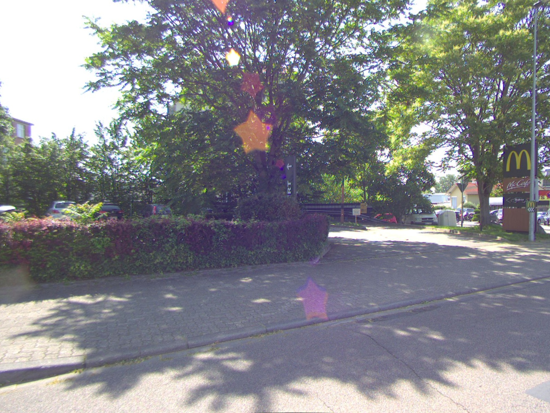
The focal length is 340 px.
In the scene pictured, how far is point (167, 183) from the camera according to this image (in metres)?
12.9

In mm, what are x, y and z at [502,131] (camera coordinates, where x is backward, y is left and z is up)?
(-15937, -11136, 3499)

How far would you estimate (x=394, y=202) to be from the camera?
25.8 m

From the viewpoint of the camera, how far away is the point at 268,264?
815 cm

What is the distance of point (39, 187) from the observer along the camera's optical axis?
27.5 metres

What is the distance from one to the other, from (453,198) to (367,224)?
5617 cm

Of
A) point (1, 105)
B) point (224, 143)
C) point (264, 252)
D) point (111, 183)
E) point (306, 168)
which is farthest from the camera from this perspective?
point (111, 183)

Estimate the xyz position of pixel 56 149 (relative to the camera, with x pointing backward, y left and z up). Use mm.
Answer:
(-26848, 16531, 4122)

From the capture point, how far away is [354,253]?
9.74 metres

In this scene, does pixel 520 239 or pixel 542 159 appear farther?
pixel 542 159

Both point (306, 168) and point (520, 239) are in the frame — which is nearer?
point (306, 168)

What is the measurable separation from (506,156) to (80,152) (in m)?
29.3

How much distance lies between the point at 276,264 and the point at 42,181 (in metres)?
25.6

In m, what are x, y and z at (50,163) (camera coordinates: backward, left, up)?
(-25.48, 16.10, 2.93)

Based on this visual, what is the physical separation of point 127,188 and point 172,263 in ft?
76.2

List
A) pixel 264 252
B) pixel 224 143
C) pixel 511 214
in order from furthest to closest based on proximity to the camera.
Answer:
1. pixel 511 214
2. pixel 224 143
3. pixel 264 252

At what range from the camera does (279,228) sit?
27.5 feet

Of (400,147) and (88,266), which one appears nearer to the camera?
(88,266)

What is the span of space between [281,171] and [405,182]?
53.4 ft

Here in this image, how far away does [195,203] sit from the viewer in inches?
488

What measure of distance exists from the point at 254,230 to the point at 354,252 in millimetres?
3371

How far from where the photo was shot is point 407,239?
14.4 metres

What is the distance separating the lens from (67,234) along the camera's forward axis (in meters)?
6.31
